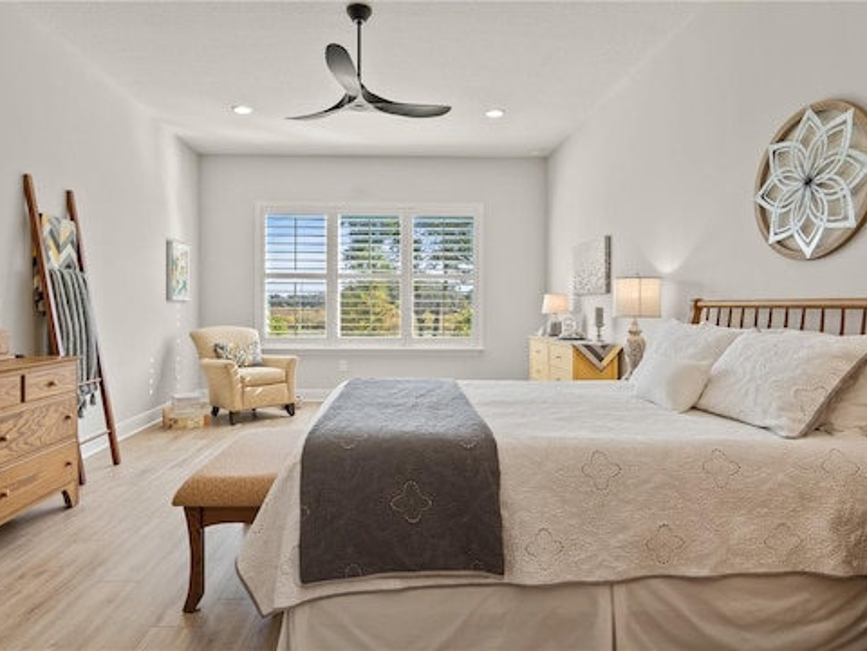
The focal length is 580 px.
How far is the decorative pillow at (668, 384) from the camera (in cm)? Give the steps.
Opposite edges: (633, 379), (708, 379)
Real span ≈ 29.9 cm
Span in pixels = 708 - 633 = 75 px
Distance from the camera = focal length · real span / span in pixels = 580 · 29.9 / 75 = 231.2 cm
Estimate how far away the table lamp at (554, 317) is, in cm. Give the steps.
Opposite edges: (554, 293), (554, 336)
Real span ≈ 41.5 cm
Span in pixels = 336 - 293 = 43 px
Distance from the camera = focal length · real span / span in pixels = 580 · 41.5 / 43 = 559.8 cm
